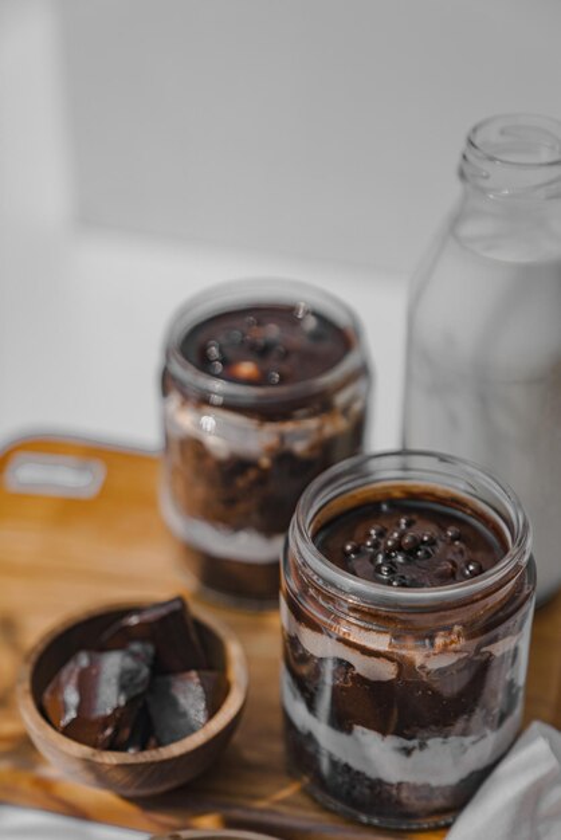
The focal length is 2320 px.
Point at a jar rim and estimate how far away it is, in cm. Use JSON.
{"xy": [428, 468], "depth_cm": 72.9}
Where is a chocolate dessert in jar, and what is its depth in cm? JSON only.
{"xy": [404, 634], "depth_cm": 67.3}
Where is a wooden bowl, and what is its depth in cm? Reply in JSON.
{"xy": [144, 762], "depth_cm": 70.1}
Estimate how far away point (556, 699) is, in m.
0.765
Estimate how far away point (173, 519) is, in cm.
81.1
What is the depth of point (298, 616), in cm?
69.4
